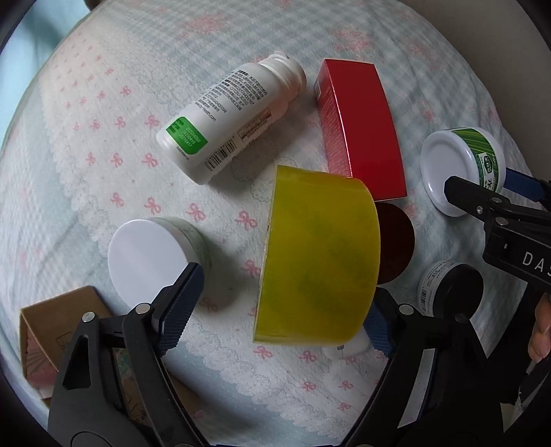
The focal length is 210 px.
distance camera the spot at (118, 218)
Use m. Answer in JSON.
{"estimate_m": 0.149}
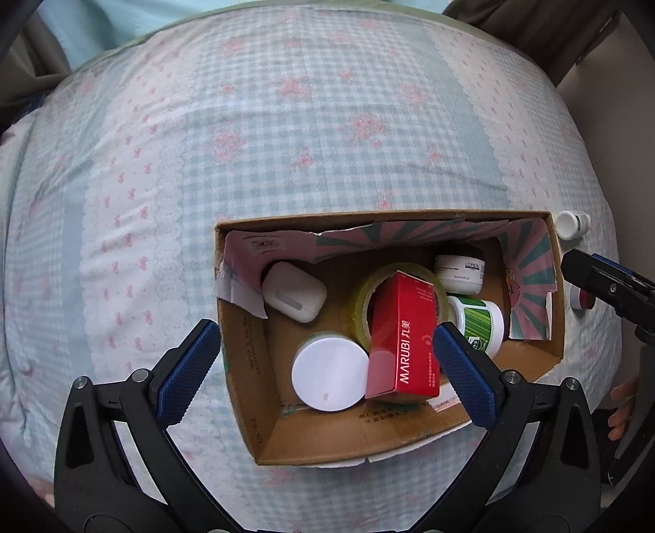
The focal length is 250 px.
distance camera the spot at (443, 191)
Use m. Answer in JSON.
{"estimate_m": 0.278}
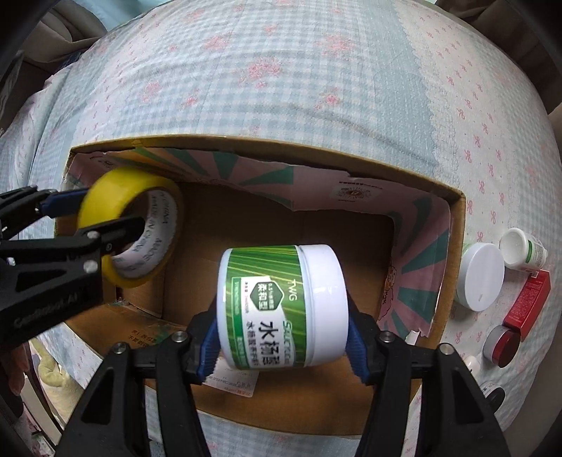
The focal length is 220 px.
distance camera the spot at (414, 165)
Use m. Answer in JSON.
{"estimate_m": 0.176}
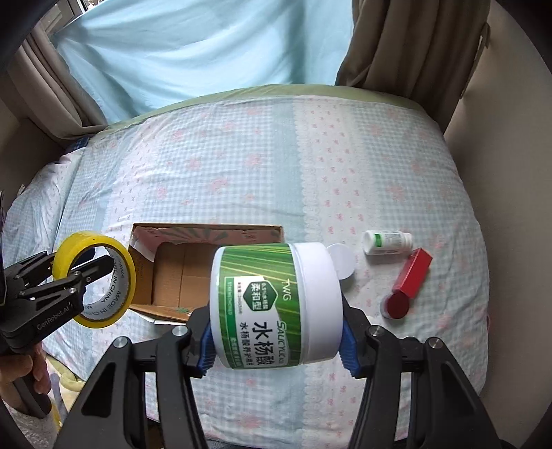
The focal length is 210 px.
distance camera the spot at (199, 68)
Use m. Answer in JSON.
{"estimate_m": 0.655}
